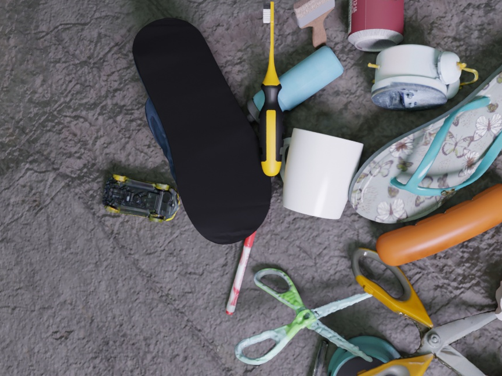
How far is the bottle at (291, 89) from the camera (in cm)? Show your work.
Endpoints: (249, 119), (337, 57)
Actual size ≈ 12.9 cm
Size in pixels = √((337 - 249)² + (119 - 57)²) = 108 px
Focal length ≈ 530 px
Distance = focal length · actual size / size in pixels = 530 · 12.9 / 108 = 63.3 cm
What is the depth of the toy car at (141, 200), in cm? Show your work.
Endpoints: (103, 191), (179, 206)
Actual size ≈ 9.6 cm
Size in pixels = √((179 - 103)² + (206 - 191)²) = 77 px
Distance = focal length · actual size / size in pixels = 530 · 9.6 / 77 = 66.1 cm
